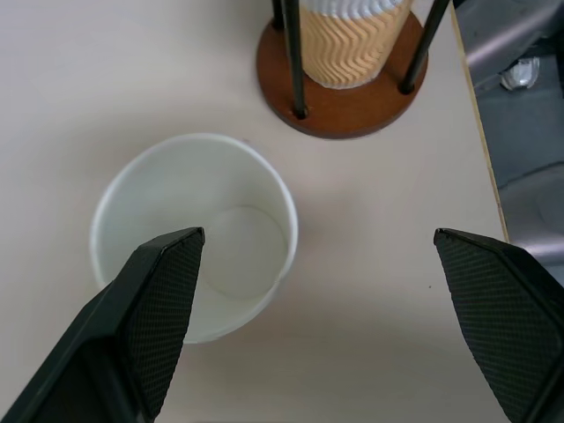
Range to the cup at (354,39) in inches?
6.6 inches.
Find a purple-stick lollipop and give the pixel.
I'd need a view that shows the purple-stick lollipop, and this one doesn't.
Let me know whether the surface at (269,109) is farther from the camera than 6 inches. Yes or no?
Yes.
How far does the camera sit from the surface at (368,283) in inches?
7.7 inches.
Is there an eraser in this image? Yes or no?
No.
